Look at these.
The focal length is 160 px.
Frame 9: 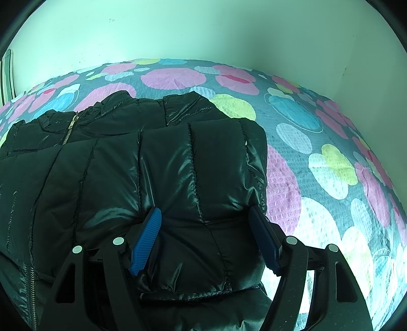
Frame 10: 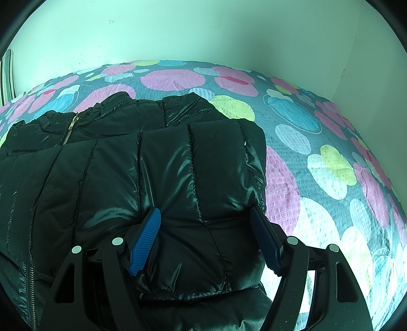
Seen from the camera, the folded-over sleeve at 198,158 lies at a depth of 12.9 cm.
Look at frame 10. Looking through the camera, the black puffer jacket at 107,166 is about 11.5 cm away.
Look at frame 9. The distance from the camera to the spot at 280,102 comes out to 32.5 cm.
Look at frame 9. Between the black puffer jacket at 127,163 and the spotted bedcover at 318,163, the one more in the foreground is the black puffer jacket.
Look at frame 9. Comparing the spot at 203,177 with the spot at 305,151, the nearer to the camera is the spot at 203,177.
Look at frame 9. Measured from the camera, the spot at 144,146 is 13.0 cm away.
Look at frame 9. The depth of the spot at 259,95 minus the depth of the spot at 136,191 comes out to 21.3 cm.
